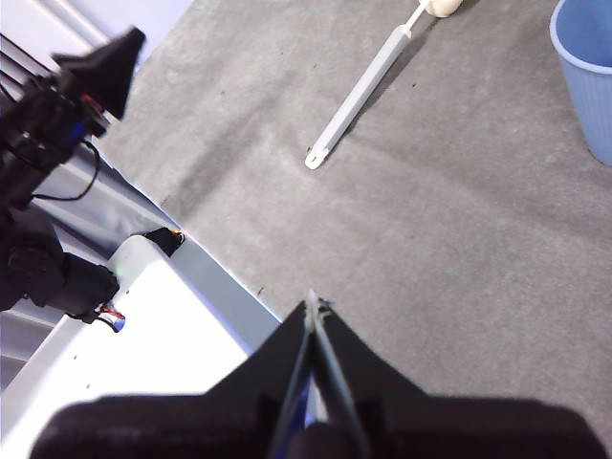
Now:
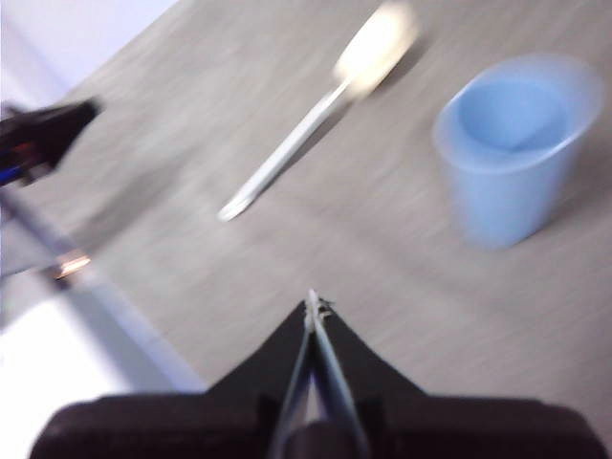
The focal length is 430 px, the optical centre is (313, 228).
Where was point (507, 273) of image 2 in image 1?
out of view
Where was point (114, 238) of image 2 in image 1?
[205, 199]
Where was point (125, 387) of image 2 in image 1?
[233, 341]
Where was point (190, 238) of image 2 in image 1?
[277, 193]
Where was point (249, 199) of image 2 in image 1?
[330, 145]
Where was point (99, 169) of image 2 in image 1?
[184, 133]
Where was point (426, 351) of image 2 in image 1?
[549, 297]
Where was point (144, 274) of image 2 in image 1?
[238, 233]
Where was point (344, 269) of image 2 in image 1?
[443, 211]
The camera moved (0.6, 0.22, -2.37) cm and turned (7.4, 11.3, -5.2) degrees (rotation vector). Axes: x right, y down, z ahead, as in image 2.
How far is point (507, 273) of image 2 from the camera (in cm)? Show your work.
Match in image 1: out of view, so can't triangulate
Estimated depth ≈ 33.1 cm
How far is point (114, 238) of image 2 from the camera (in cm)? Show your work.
Match in image 1: (205, 199)
Lens distortion: small
With the camera's turn undone = (205, 199) rotated by (-7.4, -11.3, 5.2) degrees = (110, 240)
Shift in x = 110 - 114 = -4 px, too small to triangulate
Estimated depth ≈ 49.6 cm
